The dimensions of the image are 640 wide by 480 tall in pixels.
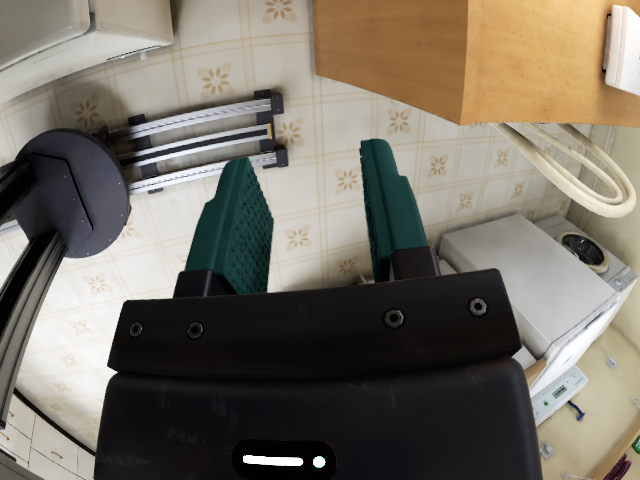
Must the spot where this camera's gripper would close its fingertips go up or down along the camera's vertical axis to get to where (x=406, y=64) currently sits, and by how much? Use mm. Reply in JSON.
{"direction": "up", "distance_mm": 318}

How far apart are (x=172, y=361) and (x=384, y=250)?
0.06 meters

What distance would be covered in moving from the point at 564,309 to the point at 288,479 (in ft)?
5.29

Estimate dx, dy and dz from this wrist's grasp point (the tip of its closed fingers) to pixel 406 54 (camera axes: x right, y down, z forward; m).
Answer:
(0.170, -0.335, 0.412)

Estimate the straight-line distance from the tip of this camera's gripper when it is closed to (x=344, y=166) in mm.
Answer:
1215

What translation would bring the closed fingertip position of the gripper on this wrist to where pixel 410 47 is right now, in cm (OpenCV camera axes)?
(17.3, -34.0, 39.2)

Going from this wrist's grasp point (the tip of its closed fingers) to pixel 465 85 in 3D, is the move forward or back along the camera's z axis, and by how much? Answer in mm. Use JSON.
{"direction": "forward", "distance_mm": 299}

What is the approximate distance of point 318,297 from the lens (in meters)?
0.07

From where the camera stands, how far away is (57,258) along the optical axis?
76.8 centimetres

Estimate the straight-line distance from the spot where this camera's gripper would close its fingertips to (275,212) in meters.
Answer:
1.21

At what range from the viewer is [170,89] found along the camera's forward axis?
926 mm

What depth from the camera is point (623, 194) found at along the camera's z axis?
5.270 feet

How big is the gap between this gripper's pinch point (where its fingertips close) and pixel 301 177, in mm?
1168

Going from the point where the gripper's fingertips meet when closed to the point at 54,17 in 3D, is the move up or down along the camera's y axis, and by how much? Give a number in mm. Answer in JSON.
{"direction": "up", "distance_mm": 160}

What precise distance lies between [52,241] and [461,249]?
5.734 feet

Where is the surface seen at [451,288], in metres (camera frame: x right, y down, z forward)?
(0.028, 0.010, 0.064)

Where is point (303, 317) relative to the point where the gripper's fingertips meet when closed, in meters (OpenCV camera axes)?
(0.000, 0.038, -0.064)

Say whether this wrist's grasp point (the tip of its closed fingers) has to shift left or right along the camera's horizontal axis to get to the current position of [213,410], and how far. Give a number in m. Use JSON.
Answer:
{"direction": "left", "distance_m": 0.017}

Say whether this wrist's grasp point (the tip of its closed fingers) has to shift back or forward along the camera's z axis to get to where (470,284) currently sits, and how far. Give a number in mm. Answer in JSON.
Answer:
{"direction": "back", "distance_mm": 66}

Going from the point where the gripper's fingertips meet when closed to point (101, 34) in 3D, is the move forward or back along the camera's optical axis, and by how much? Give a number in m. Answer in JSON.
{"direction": "forward", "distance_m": 0.115}
